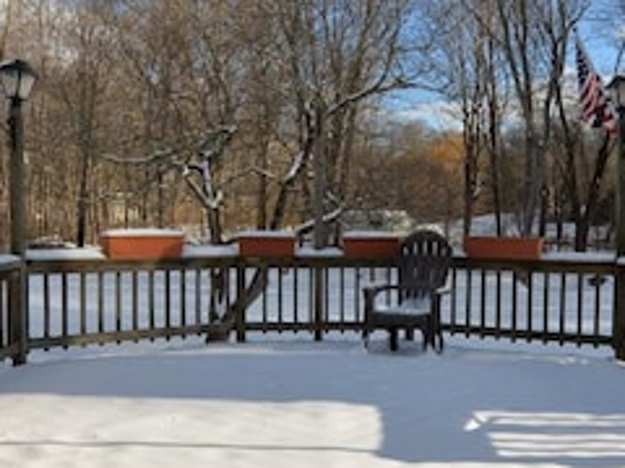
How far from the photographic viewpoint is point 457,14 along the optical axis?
1636 centimetres

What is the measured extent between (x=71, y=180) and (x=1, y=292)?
56.3ft

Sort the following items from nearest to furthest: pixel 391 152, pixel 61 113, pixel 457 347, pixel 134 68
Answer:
pixel 457 347 → pixel 134 68 → pixel 61 113 → pixel 391 152

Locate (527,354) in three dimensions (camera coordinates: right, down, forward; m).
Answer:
(1.62, 0.90, 5.34)

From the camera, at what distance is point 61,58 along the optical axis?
19480 mm

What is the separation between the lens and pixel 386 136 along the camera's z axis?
23217 mm

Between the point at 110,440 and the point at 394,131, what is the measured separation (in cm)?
2162

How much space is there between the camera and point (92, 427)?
3.56 m

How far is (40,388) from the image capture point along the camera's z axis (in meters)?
4.38

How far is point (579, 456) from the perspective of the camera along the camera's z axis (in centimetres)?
300

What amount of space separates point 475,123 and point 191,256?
16.0m

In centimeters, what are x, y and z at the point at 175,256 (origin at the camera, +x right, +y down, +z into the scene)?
(-109, 17, 588)

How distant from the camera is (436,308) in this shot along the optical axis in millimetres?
5310

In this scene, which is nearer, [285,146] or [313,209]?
[313,209]

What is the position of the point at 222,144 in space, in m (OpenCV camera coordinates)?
(-1.79, -1.85, 14.62)

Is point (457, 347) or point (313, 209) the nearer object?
point (457, 347)

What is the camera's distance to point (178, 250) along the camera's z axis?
5907 millimetres

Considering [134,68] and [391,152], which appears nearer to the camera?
[134,68]

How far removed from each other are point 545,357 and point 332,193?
39.5ft

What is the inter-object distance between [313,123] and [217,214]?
2.73 metres

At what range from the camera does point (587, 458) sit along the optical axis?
2.97 m

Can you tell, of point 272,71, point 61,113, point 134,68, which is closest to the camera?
point 272,71

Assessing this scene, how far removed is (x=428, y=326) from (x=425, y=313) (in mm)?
110
